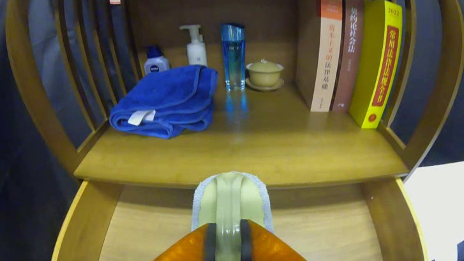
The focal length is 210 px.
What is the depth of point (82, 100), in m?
0.297
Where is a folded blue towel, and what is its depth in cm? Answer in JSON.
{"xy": [165, 99], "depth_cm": 33.1}
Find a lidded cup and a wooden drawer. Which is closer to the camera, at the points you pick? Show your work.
Lidded cup: at (265, 73), depth: about 41.8 cm
Wooden drawer: at (83, 231), depth: about 24.8 cm
Compare the depths: 24.8 < 41.8
Answer: wooden drawer
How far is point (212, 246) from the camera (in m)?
0.106
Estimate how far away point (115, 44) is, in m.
0.366
